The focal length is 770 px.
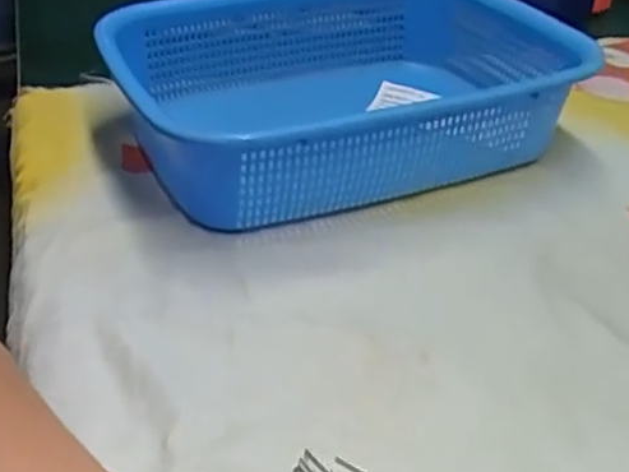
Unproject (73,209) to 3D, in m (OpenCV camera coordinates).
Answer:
(-0.143, -0.016, 0.445)

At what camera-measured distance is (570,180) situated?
503 millimetres

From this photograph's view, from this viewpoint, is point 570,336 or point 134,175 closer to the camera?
point 570,336

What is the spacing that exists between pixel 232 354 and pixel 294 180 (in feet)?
0.36

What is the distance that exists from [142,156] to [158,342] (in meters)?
0.18

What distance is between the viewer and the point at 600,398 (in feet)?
1.14

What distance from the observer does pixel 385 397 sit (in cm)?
33.4

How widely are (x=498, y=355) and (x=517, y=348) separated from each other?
0.41 inches

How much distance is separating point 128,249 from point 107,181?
7.9 centimetres

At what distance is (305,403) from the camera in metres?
0.33

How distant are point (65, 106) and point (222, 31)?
0.13 meters

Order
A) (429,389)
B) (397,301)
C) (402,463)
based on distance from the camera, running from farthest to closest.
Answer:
(397,301)
(429,389)
(402,463)

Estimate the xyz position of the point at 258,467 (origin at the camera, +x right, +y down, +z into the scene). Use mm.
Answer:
(-22, 91, 302)

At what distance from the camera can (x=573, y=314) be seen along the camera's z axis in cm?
38.5

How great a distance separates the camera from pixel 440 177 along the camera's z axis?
47.3 cm

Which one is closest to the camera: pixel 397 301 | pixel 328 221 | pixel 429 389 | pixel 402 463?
pixel 402 463

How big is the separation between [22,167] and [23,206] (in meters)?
0.04

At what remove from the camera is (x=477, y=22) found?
0.58 meters

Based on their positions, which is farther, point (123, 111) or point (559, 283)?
point (123, 111)

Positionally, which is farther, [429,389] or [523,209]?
[523,209]

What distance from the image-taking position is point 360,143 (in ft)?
1.37

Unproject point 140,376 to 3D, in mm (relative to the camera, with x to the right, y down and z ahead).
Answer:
(-76, 62, 331)

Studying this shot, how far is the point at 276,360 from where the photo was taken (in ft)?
1.14
